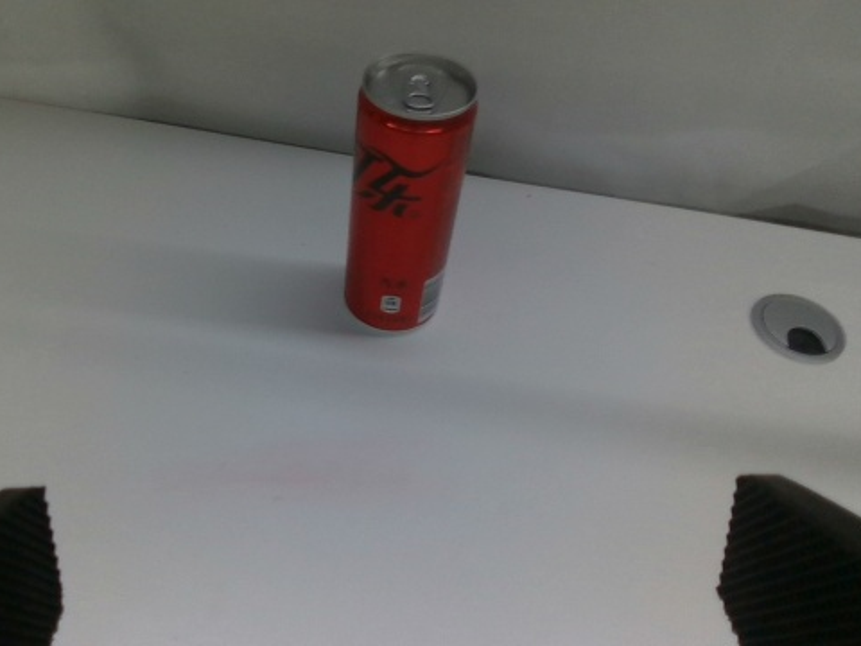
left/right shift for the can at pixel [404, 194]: 0.014 meters to the right
